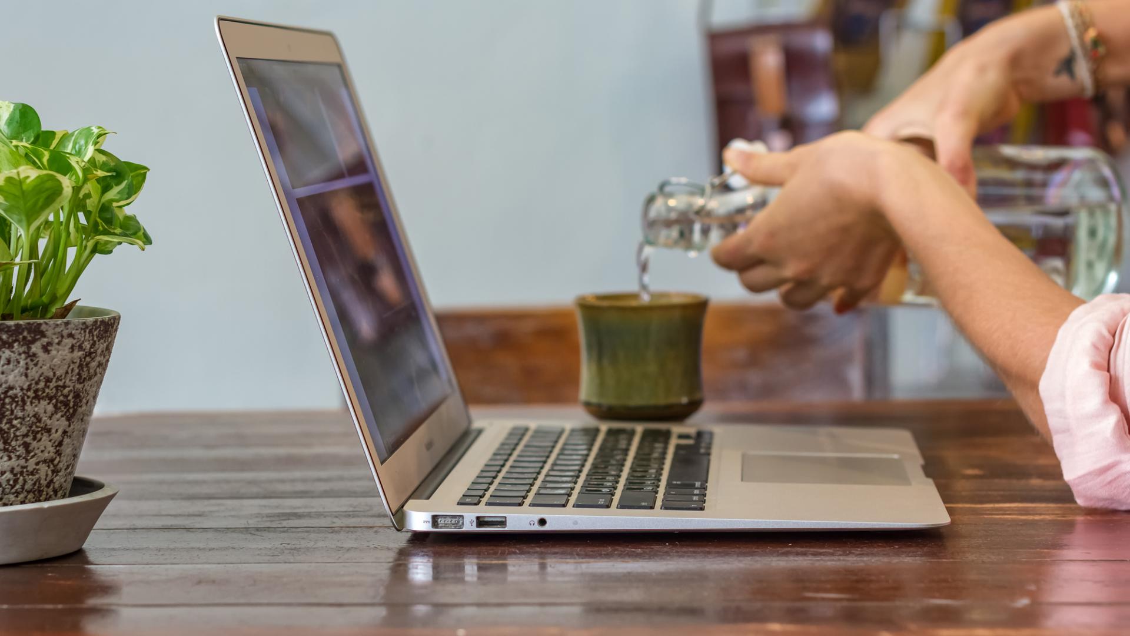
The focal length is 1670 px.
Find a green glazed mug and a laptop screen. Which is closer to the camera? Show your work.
Green glazed mug: at (641, 355), depth ≈ 89.6 cm
Laptop screen: at (349, 245), depth ≈ 74.3 cm
Compare the depths: 74.3 < 89.6
Closer to the camera: laptop screen
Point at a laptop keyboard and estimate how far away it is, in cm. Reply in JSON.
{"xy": [594, 469], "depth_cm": 74.4}
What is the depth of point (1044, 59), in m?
1.056
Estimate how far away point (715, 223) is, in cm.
102.7
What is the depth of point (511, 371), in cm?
130.4
